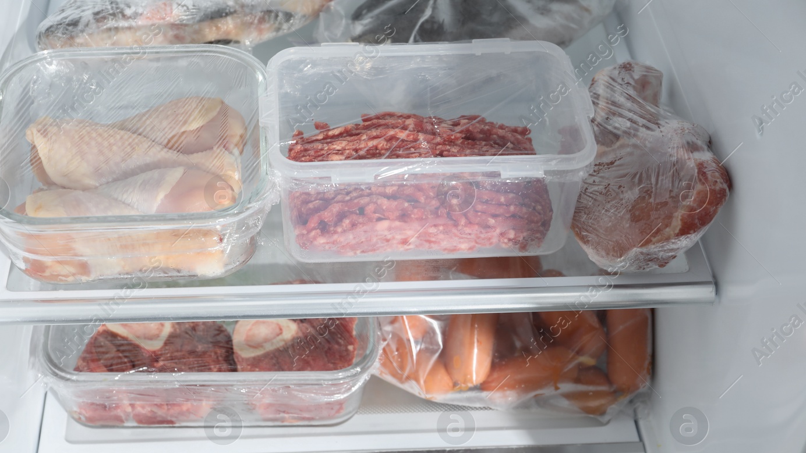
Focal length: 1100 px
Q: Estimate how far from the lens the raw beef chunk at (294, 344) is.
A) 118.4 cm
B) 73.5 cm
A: B
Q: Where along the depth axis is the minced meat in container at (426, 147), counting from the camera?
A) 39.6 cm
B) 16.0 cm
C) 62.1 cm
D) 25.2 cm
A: C
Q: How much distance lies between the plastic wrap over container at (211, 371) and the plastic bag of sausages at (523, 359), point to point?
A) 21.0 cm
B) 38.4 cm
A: A
